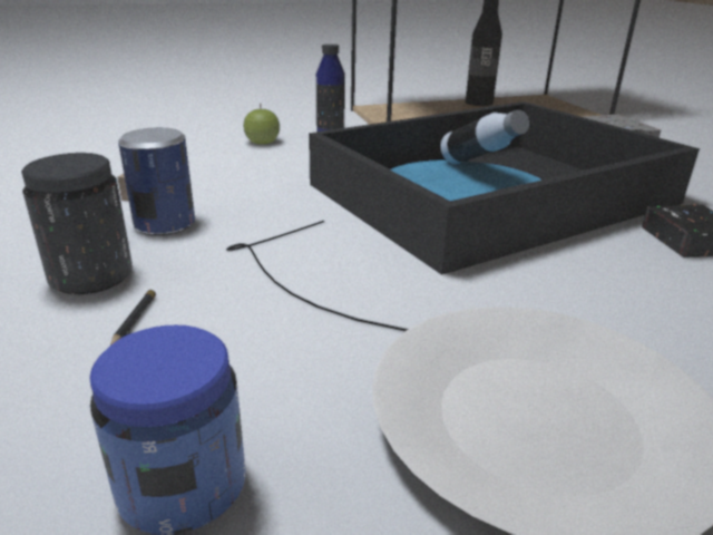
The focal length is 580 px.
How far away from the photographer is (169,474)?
297mm

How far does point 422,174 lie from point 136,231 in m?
0.40

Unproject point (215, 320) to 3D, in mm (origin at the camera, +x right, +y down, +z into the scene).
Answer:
(-127, 48, 516)

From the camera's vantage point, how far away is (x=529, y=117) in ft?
3.12

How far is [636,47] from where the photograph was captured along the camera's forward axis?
2.08 metres

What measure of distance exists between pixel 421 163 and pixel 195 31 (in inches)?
75.68

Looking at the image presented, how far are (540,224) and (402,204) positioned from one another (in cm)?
15.5

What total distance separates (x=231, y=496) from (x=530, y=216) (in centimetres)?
43.9

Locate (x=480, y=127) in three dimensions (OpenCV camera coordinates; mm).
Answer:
(163, -184, 766)

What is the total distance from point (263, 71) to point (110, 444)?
1.46 meters

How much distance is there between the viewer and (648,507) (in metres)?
0.34

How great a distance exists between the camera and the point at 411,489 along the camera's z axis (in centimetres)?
35.8

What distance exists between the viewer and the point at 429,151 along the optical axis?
2.934 feet

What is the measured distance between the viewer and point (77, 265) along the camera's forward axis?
1.732 ft

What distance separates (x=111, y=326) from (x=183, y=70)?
1.29 meters

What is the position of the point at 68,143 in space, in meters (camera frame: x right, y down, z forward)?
(-0.501, -0.216, 0.985)

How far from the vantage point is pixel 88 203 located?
50.9 cm

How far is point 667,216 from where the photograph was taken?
0.67m
